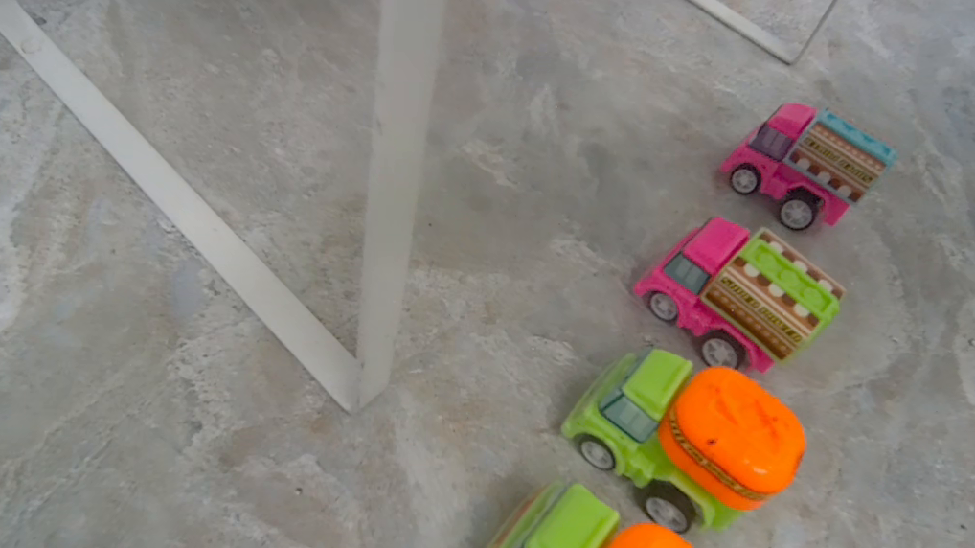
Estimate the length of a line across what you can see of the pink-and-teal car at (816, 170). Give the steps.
Actual size ≈ 4.2 cm
Edge pixels: (763, 122), (852, 204)
Apparent size = √((852 - 763)² + (204 - 122)²) = 121 px
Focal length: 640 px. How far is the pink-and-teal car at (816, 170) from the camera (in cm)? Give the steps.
Depth = focal length · actual size / apparent size = 640 · 4.2 / 121 = 22.2 cm
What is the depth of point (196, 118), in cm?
22.6
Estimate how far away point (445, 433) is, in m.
0.176
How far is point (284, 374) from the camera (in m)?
0.177
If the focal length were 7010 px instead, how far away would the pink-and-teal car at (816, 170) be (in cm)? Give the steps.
Depth = focal length · actual size / apparent size = 7010 · 4.2 / 121 = 243.3 cm
